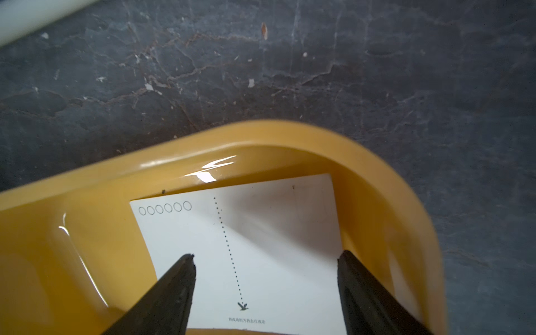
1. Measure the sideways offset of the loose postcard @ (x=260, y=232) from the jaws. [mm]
3mm left
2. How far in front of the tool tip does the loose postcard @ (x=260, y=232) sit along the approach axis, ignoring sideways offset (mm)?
28mm
